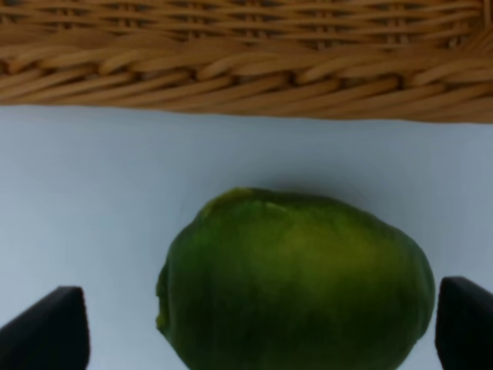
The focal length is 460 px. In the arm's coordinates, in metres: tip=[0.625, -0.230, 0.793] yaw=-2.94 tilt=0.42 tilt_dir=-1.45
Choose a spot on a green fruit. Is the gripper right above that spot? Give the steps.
Green fruit: pixel (278, 280)
Where the gripper would land: (261, 299)
Gap right in the image: about 0.005 m
Gap up in the image: about 0.005 m
Image right, in the arm's axes = (cos(yaw), sin(yaw)) = (cos(-2.94), sin(-2.94)) = (-0.980, -0.200)
Image up, in the arm's axes = (-sin(yaw), cos(yaw)) = (0.200, -0.980)
Move = gap right * image right + gap up * image up = 0.005 * (-0.980, -0.200) + 0.005 * (0.200, -0.980) = (-0.004, -0.006) m
Target = tip + move = (0.625, -0.230) + (-0.004, -0.006) = (0.621, -0.236) m
Distance to move = sqrt((-0.004)^2 + (-0.006)^2) = 0.007 m
Lined up (within 0.02 m)? 0.007 < 0.02, so yes
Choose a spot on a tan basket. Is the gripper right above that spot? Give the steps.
Tan basket: pixel (337, 59)
Where the gripper would land: (261, 299)
Gap right in the image: about 0.022 m
Gap up in the image: about 0.067 m
Image right, in the arm's axes = (cos(yaw), sin(yaw)) = (cos(-2.94), sin(-2.94)) = (-0.980, -0.200)
Image up, in the arm's axes = (-sin(yaw), cos(yaw)) = (0.200, -0.980)
Move = gap right * image right + gap up * image up = 0.022 * (-0.980, -0.200) + 0.067 * (0.200, -0.980) = (-0.008, -0.070) m
Target = tip + move = (0.625, -0.230) + (-0.008, -0.070) = (0.617, -0.300) m
Distance to move = sqrt((-0.008)^2 + (-0.070)^2) = 0.070 m
Lined up (within 0.02 m)? 0.070 >= 0.02, so no
